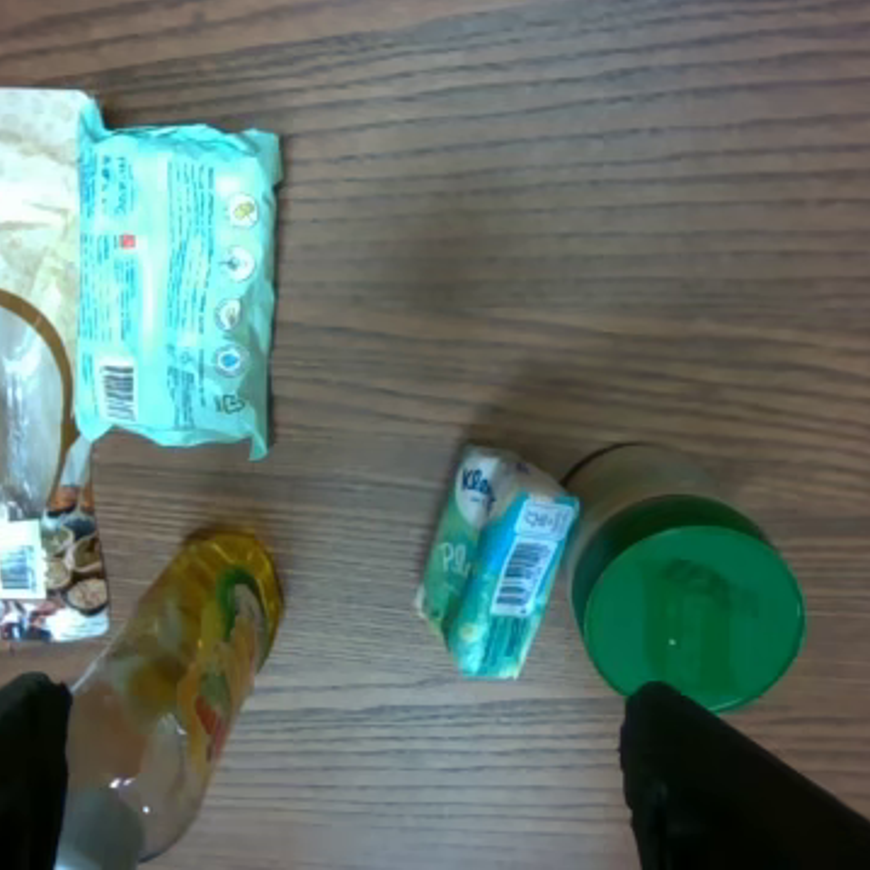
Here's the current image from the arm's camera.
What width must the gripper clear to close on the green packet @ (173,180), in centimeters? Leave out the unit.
7.0
